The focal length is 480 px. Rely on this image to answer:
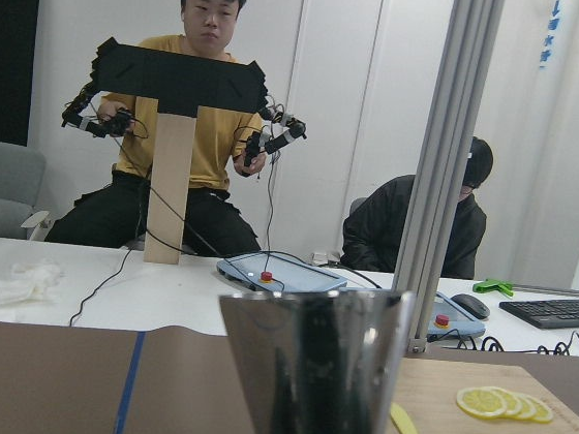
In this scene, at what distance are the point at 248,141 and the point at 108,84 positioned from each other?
389 mm

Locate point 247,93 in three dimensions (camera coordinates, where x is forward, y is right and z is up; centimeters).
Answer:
(122.9, -10.8, 31.8)

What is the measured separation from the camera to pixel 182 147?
48.66 inches

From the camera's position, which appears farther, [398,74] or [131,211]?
[398,74]

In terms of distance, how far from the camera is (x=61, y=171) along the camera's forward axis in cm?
237.8

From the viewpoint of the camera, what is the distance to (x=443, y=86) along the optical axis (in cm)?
67.4

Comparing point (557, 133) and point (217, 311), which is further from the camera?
point (557, 133)

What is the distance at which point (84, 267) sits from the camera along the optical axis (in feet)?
3.860

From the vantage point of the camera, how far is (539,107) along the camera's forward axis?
2.570m

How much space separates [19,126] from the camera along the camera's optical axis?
86.49 inches

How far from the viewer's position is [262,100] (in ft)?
4.108

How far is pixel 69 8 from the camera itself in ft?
7.247

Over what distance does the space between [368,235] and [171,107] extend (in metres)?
0.905

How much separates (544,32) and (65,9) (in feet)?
8.214

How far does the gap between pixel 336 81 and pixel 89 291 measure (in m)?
1.912

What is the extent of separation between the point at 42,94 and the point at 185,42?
1157 millimetres

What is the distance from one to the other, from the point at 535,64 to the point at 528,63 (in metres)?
0.038

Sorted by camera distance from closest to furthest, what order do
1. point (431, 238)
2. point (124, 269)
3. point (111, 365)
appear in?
point (111, 365) → point (431, 238) → point (124, 269)

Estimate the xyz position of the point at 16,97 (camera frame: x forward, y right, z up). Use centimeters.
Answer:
(216.8, -126.1, 55.1)

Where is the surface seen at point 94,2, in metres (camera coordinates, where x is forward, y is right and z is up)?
(2.228, -0.923, 1.017)

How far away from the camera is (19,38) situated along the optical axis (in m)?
2.122

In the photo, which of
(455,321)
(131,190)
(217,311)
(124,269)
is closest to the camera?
(217,311)

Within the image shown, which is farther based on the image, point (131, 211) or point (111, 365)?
point (131, 211)
